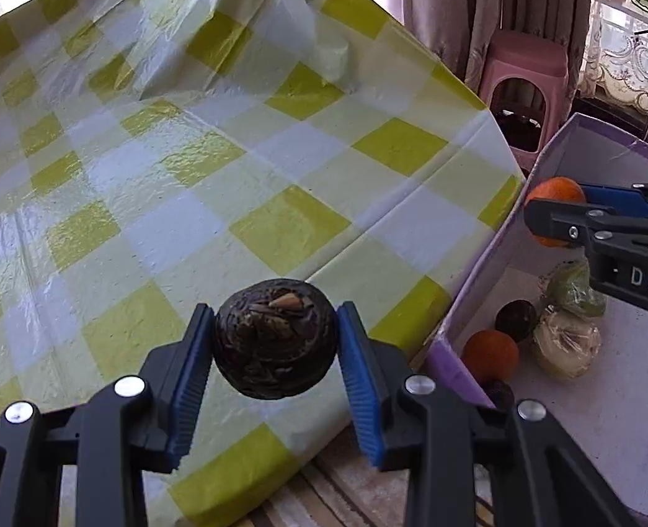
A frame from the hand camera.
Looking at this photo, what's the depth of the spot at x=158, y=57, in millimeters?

348

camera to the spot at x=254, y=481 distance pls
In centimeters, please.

14.8

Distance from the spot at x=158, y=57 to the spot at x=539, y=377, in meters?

0.486

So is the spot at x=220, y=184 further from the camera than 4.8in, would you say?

Yes

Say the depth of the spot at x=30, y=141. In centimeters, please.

33.9

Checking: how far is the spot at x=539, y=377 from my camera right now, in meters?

0.267

